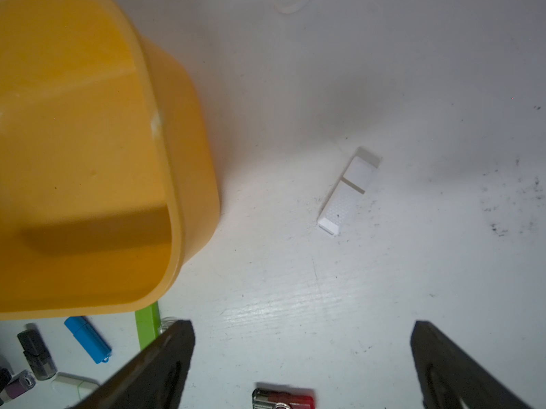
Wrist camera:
Which way should you move, and how far in each direction, so you point directly at the box at (73, 158)?

left 0.188 m; up 0.033 m

What side-to-side motion aligns the claw with the white flash drive at (349, 191)?

right 0.037 m

How much do I need to move up or down, in my own frame, to center the gripper on the white flash drive at (349, 191)?

up 0.023 m

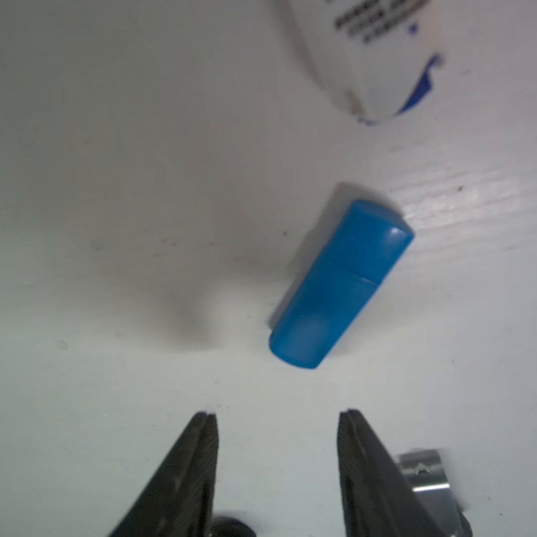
Which way should you move, and how far in each direction, so you point directly at the white printed tube?

right 0.012 m; up 0.091 m

What side-to-side motion aligns the claw with the blue usb flash drive?

right 0.016 m

How much do I need to move up or down, in my own frame, to center the gripper on the blue usb flash drive?

up 0.039 m

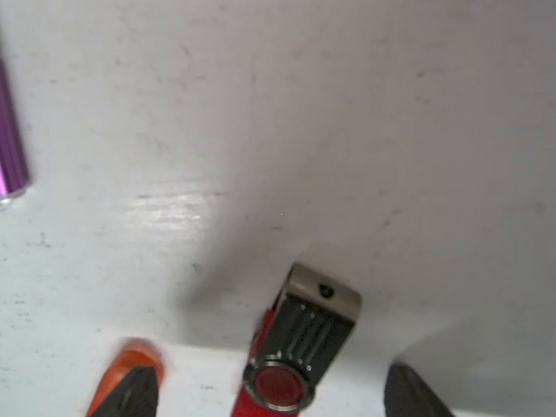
Which way should you move, and how far in each direction, so you point directly at the red swivel drive at (295, 351)?

right 0.008 m; up 0.016 m

